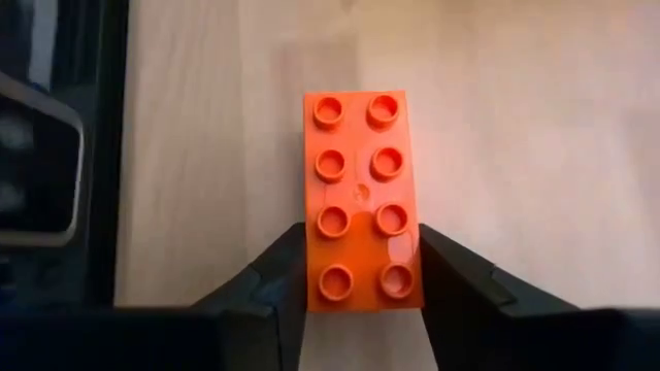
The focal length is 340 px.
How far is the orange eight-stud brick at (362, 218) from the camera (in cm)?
9.6
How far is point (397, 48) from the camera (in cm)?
13.4
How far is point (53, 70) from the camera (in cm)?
12.5
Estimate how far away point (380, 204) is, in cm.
9.4
